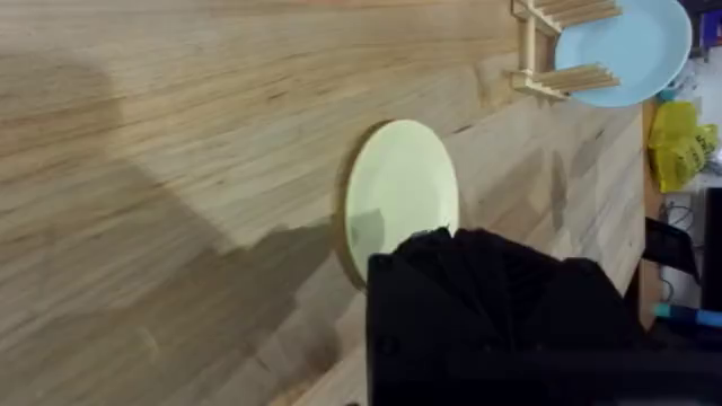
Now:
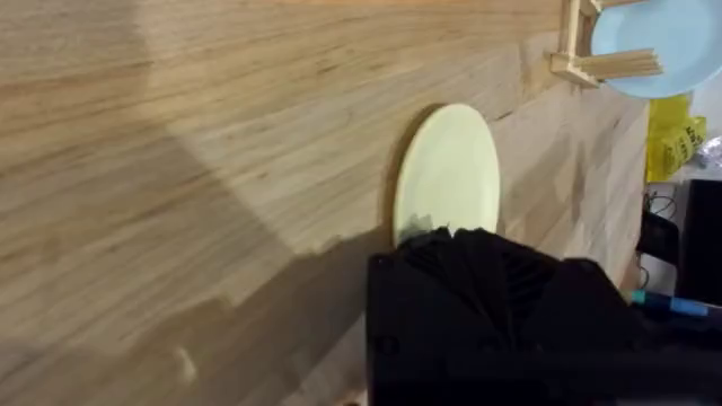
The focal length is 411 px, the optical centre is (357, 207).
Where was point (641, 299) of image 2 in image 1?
[666, 312]
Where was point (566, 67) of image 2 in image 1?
[525, 83]
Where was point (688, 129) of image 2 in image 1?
[698, 137]
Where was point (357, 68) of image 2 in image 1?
[304, 93]
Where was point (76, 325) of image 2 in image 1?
[68, 293]
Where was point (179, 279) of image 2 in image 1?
[151, 262]
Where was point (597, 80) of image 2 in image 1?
[563, 93]
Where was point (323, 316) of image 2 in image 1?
[282, 301]
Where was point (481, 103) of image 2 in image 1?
[434, 118]
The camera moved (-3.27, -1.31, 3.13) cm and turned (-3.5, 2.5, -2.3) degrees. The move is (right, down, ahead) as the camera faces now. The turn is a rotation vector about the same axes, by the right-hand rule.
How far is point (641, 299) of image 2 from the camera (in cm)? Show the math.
In image 1: (666, 312)
Lens distortion: small
Corrected for the turn = (666, 312) rotated by (3.5, -2.5, 2.3) degrees = (631, 294)
Disparity in x = 631 - 641 = -10 px
Pixels from centre = 631 - 357 = 274 px
Depth = (focal length × move right - pixels from centre × move ahead) / disparity = (411 × (-3.27) - 274 × 3.13) / (-10) = (-1343.97 - 857.62) / (-10) = -2201.59 / (-10) = 220.2 cm
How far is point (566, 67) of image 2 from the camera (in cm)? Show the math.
In image 1: (525, 83)
Lens distortion: small
Corrected for the turn = (525, 83) rotated by (3.5, -2.5, 2.3) degrees = (513, 64)
Disparity in x = 513 - 566 = -53 px
Pixels from centre = 513 - 357 = 156 px
Depth = (focal length × move right - pixels from centre × move ahead) / disparity = (411 × (-3.27) - 156 × 3.13) / (-53) = (-1343.97 - 488.28) / (-53) = -1832.25 / (-53) = 34.6 cm
